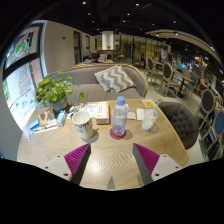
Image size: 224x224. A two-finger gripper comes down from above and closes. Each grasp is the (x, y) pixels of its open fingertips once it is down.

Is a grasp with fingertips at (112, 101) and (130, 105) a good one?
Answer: Yes

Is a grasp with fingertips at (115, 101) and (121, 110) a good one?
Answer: Yes

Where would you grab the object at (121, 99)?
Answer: [[113, 105], [127, 104]]

